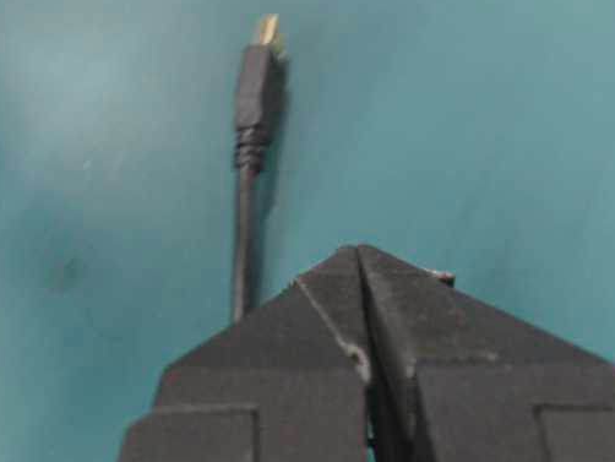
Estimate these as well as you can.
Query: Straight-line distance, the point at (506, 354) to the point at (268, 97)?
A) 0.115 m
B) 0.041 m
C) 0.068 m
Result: A
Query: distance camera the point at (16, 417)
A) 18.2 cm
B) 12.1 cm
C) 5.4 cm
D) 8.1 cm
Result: A
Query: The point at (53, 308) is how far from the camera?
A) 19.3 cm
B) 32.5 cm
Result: A
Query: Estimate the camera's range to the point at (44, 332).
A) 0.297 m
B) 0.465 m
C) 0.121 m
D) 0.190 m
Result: D
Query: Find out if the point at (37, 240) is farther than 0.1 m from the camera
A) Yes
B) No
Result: A
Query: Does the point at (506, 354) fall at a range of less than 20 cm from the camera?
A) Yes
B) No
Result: A
